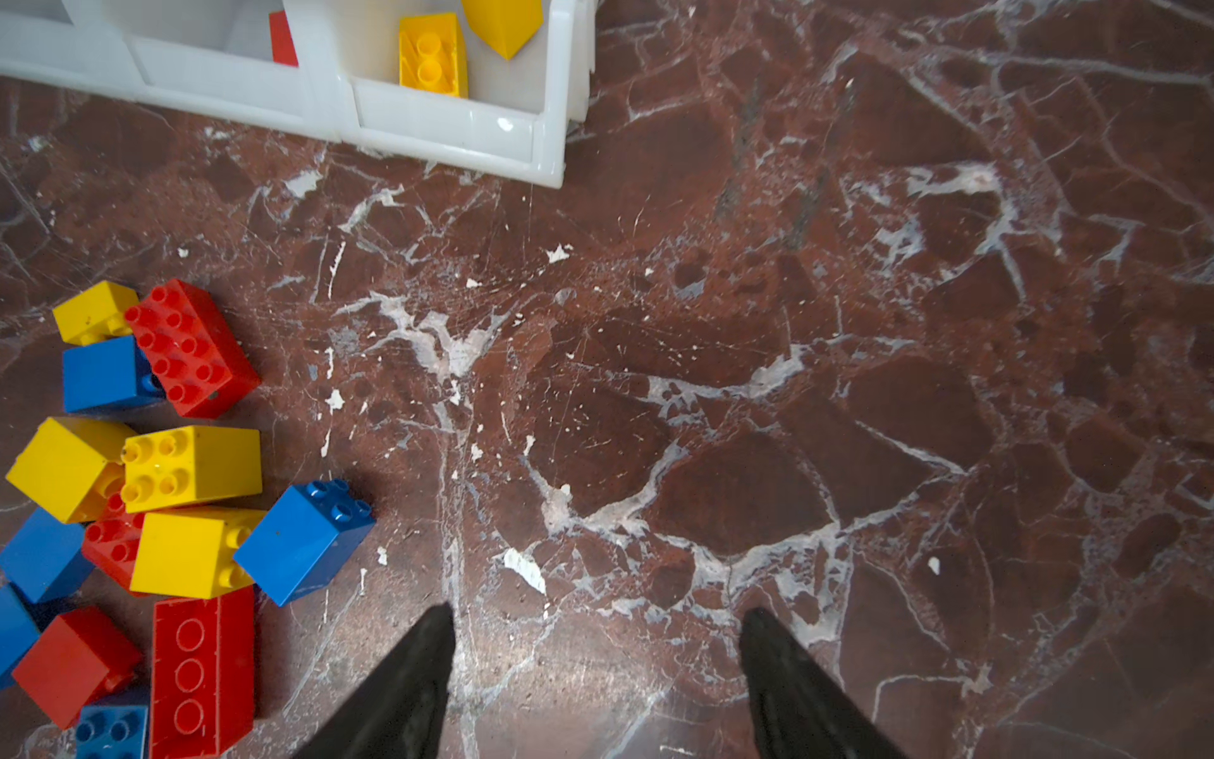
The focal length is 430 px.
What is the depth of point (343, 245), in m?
0.246
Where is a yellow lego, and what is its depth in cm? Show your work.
Location: (187, 465)
Endpoints: (184, 427), (196, 503)
Apparent size = √((196 − 184)² + (503 − 427)²) = 77 px
Real size ≈ 3.3 cm
Distance = focal length × real size ÷ apparent size = 430 × 3.3 ÷ 77 = 18.4 cm
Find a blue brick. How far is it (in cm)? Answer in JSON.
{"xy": [313, 528], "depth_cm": 19.2}
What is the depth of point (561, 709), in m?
0.206
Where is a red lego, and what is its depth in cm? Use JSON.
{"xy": [204, 372], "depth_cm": 21.6}
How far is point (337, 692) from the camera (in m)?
0.211
